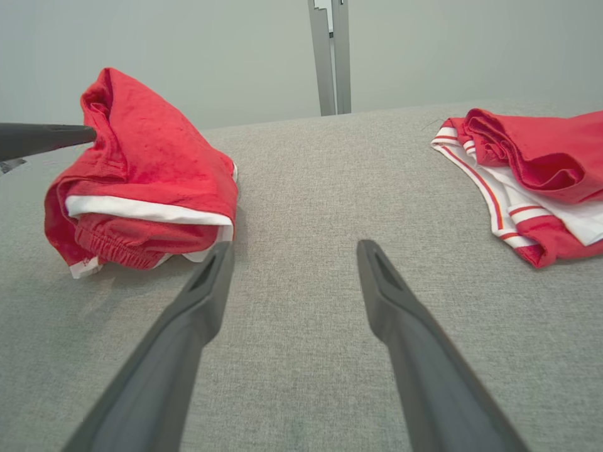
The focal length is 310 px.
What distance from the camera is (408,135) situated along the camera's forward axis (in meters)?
0.367

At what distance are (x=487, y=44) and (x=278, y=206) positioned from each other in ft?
2.065

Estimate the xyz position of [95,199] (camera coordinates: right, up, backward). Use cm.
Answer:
(-14.6, 1.8, -20.9)

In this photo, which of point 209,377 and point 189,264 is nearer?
point 209,377

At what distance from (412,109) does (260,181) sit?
0.825 ft

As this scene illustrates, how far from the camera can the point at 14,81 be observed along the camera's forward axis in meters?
0.761

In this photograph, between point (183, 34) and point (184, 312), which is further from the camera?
point (183, 34)

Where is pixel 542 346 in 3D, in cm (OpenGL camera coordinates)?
(14.0, -7.0, -18.3)

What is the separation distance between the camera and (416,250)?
23.8cm

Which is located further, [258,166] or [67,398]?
[258,166]

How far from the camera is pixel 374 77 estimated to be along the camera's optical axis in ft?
2.293

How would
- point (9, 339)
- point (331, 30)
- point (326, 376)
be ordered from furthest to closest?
point (331, 30)
point (9, 339)
point (326, 376)

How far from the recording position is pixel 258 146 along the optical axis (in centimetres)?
40.3

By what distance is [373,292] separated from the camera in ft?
0.298

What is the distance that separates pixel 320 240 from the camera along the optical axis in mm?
258

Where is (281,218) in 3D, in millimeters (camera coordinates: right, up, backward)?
(-18, 6, -282)

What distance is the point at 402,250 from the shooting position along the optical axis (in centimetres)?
24.0

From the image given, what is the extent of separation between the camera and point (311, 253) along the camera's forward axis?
24.9cm

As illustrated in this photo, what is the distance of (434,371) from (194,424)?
17.2 centimetres

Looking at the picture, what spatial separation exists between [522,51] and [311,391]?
0.779 meters

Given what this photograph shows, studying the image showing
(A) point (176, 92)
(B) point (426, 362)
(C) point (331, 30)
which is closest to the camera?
(B) point (426, 362)

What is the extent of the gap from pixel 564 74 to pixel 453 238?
68.4cm

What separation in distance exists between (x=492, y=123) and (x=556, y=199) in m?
0.090
